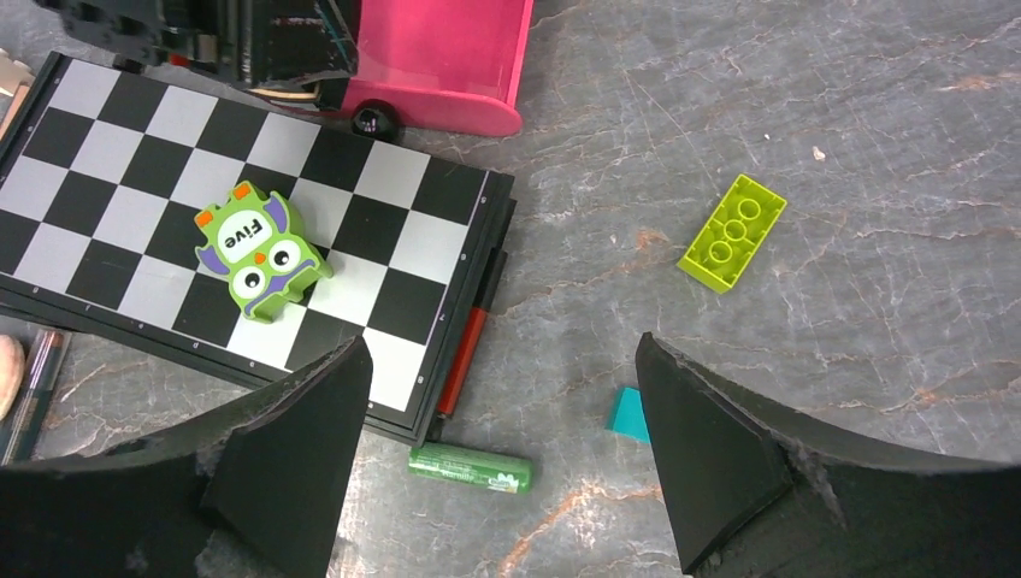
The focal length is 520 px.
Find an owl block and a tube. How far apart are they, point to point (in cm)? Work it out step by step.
Owl block: pixel (259, 251), depth ≈ 27.7 cm
Tube: pixel (470, 467), depth ≈ 28.2 cm
Difference across the image ≈ 16.2 cm
Depth difference = 28.2 − 27.7 = 0.5 cm
Straight-line distance = √(difference across the image² + depth difference²) = √(16.2² + 0.5²) = 16.2 cm
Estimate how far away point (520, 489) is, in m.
0.281
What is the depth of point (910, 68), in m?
0.341
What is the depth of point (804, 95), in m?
0.341
